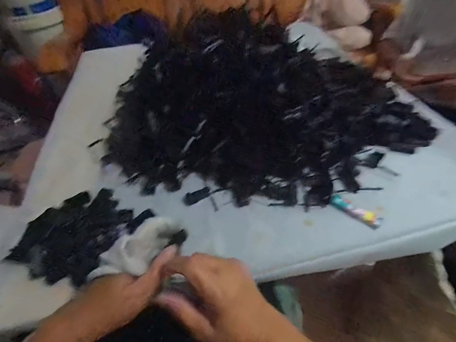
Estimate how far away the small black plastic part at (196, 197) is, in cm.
40.9
